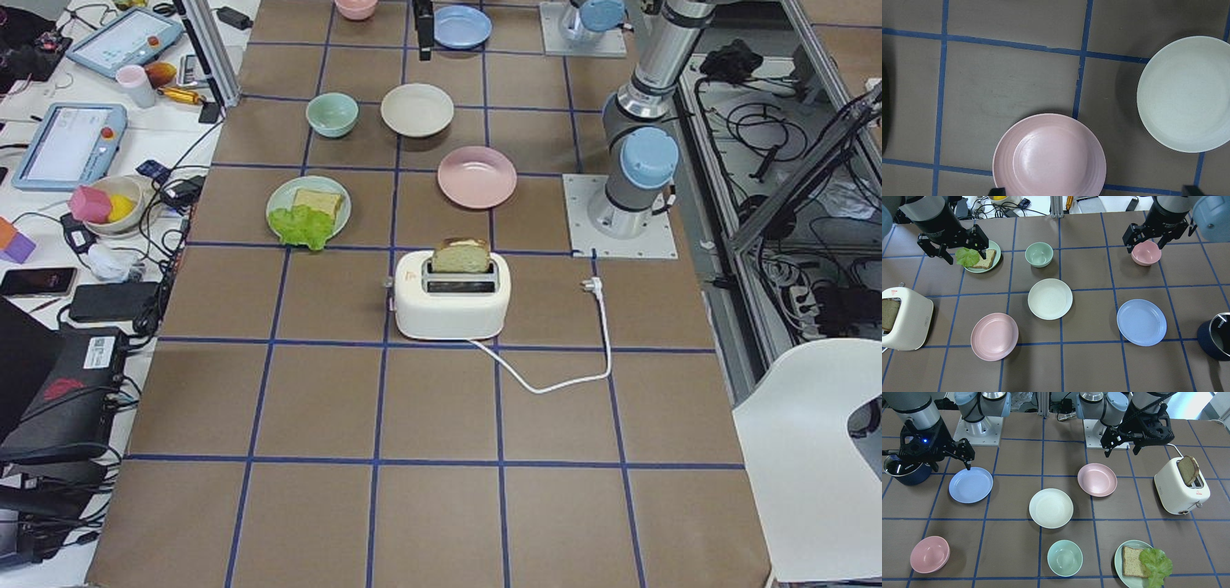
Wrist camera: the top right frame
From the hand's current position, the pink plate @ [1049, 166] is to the left.
